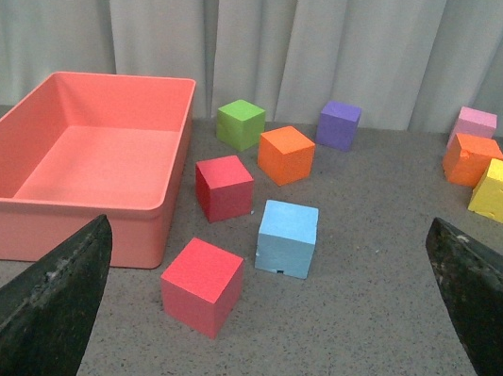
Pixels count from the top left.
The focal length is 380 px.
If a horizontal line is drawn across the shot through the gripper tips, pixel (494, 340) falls below it.
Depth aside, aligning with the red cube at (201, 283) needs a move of 3.8 cm left and 20.7 cm down.
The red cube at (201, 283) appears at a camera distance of 35.0 cm.
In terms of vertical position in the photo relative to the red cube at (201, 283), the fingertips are further up.
